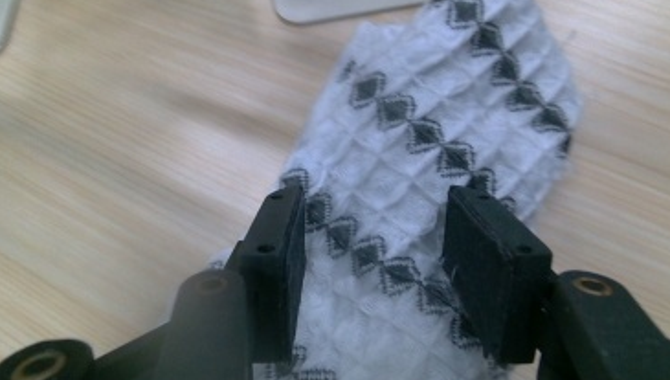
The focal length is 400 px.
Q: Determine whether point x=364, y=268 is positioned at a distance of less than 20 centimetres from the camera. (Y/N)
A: Y
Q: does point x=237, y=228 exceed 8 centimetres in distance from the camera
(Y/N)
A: Y
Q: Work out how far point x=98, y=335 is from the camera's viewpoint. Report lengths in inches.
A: Maybe 4.4 inches.
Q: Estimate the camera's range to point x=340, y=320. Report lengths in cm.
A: Close to 9.5 centimetres.
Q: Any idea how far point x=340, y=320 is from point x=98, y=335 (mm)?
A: About 71 millimetres, straight-line.
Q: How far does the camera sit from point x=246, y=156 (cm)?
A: Roughly 13.6 centimetres.
